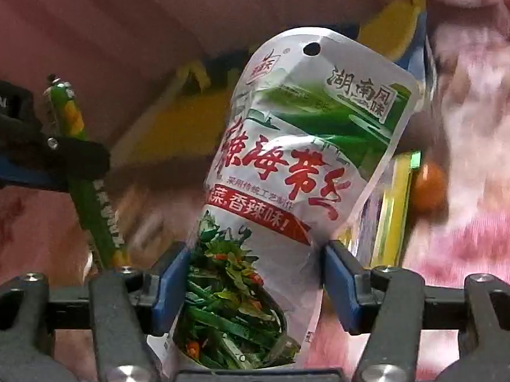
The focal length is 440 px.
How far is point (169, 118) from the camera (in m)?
0.56
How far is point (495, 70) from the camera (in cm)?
33.4
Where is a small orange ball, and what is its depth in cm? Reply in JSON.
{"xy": [428, 188], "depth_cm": 26.5}
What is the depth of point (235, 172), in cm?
14.3
